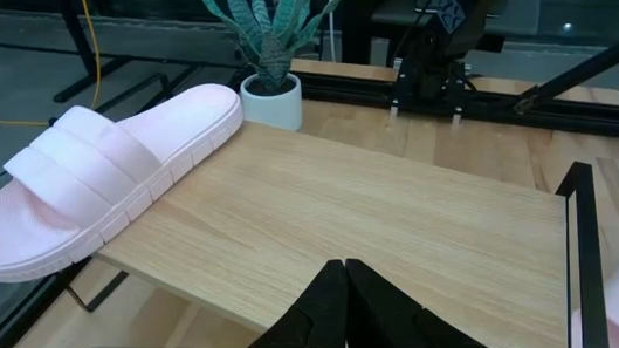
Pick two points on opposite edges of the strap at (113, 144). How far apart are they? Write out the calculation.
Physical span: about 8.1 cm
Edges: (66, 112), (154, 172)
Apparent span = sqrt((154 - 66)^2 + (172 - 112)^2) = 107 px
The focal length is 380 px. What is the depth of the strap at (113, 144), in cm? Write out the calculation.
Depth = focal length * physical span / apparent span = 380 * 8.1 / 107 = 28.8 cm
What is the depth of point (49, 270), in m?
0.248
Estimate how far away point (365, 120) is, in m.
0.685
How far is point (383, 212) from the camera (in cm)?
30.0
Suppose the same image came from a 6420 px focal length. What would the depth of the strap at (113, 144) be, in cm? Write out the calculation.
Depth = focal length * physical span / apparent span = 6420 * 8.1 / 107 = 486.0 cm
